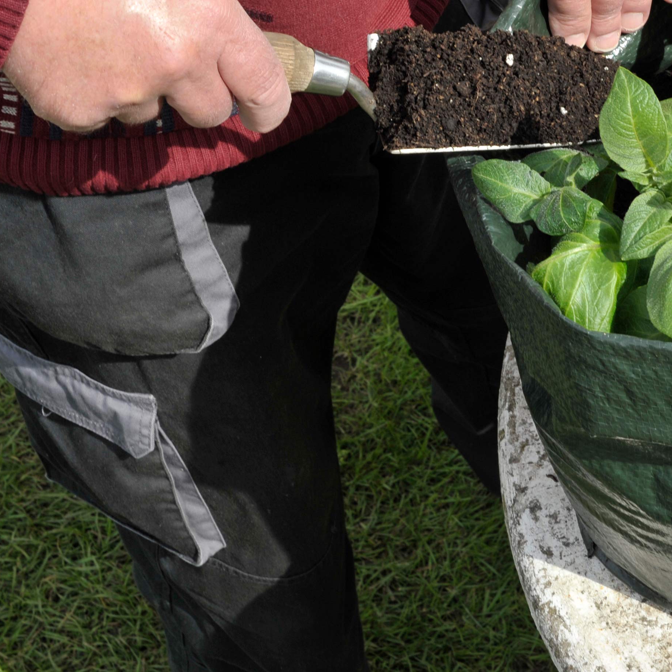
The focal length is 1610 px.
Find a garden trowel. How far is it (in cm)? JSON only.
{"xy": [346, 81], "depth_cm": 86.7}
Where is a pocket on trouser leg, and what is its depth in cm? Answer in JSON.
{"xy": [95, 264], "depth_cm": 92.1}
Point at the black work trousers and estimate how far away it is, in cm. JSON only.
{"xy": [220, 365], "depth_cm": 99.9}
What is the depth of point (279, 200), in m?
0.976
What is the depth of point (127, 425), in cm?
99.3
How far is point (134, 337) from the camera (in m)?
0.947
